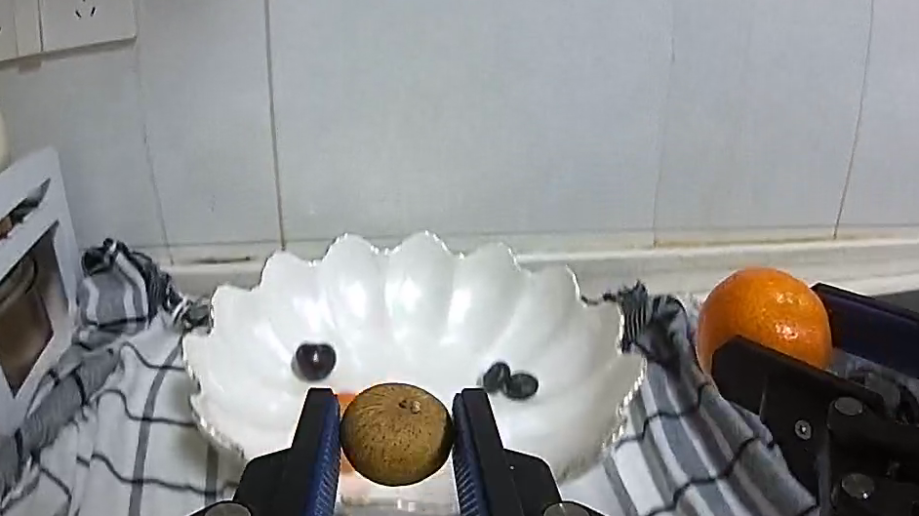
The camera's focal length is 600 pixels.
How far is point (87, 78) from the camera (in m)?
0.432
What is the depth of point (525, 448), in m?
0.357
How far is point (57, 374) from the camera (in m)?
0.379
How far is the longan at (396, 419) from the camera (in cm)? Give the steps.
Physical size ~ 2.1 cm
Edge pixels: (396, 382), (396, 486)
Size in pixels = 486 - 382 = 104 px
Distance = focal length * physical size / size in pixels = 600 * 2.1 / 104 = 12.1 cm
